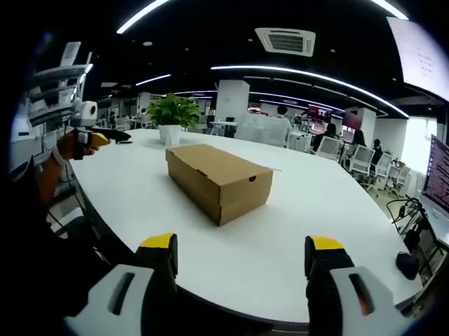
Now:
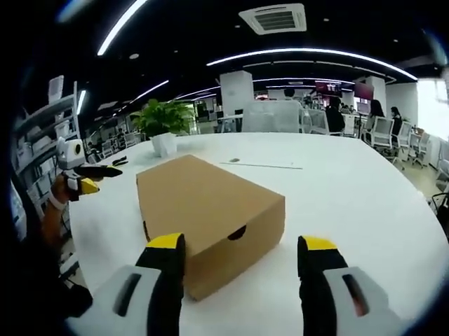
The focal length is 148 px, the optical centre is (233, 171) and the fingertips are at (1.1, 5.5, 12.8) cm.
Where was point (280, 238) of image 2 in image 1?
[266, 199]
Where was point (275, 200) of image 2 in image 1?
[266, 171]
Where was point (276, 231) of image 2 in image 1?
[265, 192]
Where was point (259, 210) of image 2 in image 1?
[258, 172]
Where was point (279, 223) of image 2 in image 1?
[267, 187]
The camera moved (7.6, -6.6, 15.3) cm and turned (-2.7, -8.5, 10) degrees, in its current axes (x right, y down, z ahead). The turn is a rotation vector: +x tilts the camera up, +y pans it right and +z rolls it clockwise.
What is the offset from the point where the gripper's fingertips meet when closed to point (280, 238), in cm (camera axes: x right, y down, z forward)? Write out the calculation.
Match in image 1: (266, 199)
Lens distortion: too large to triangulate
Depth by eye ≈ 20.3 cm
Right of the camera ≈ 7.2 cm
Down from the camera ≈ 10.3 cm
From the fingertips = (right, down, depth) - fingertips = (7.2, 10.3, 20.3) - (1.1, 5.5, 12.8) = (6.1, 4.8, 7.5) cm
If I closed now, would that point be between the fingertips? no
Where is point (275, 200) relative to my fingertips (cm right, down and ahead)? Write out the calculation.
Match in image 1: (266, 171)
Lens distortion: small
Corrected for the turn = (266, 171) rotated by (2.7, 8.5, -10) degrees = (289, 156)
Shift in y = 156 - 200 = -44 px
Pixels from centre = 156 - 171 = -15 px
Depth = (focal length * move down - pixels from centre * move ahead) / shift = (148 * (-6.6) - (-15) * 15.3) / (-44) = (-976.8 - (-229.5)) / (-44) = -747.3 / (-44) = 17.0 cm
Right of the camera ≈ 5.0 cm
Down from the camera ≈ 3.5 cm
From the fingertips = (right, down, depth) - fingertips = (5.0, 3.5, 17.0) - (1.1, 5.5, 12.8) = (3.9, -2.0, 4.2) cm
If I closed now, would that point be between the fingertips? no
